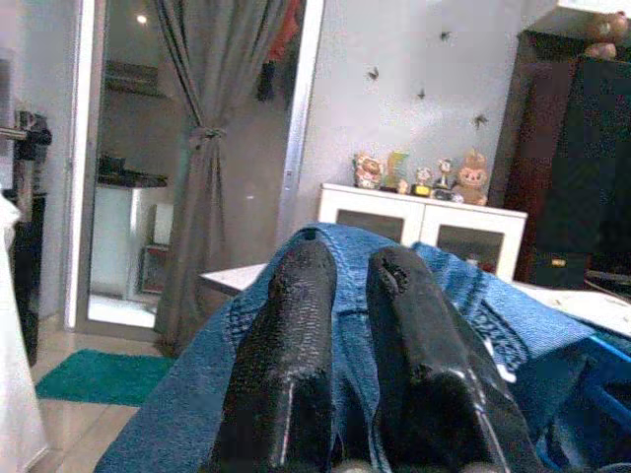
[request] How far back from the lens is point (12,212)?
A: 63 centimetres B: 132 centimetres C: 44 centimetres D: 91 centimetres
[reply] D
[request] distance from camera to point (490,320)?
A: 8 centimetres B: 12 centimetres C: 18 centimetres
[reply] B
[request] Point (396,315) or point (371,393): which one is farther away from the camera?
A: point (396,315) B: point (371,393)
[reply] B
